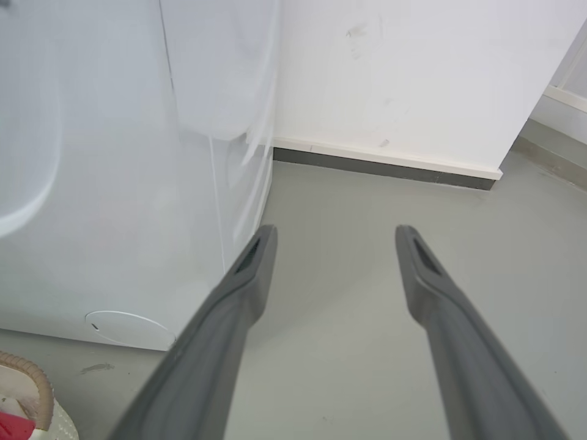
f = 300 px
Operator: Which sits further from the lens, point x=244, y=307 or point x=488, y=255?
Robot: point x=488, y=255
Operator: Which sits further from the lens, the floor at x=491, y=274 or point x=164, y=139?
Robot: the floor at x=491, y=274
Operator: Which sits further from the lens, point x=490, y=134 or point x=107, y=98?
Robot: point x=490, y=134
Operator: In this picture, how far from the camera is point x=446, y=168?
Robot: 33.3 inches
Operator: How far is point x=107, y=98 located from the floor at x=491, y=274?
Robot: 29.4 inches
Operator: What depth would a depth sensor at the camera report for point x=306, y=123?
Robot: 33.2 inches
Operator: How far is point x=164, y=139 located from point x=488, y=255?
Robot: 29.3 inches
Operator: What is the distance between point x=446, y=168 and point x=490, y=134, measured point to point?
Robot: 5.9 inches
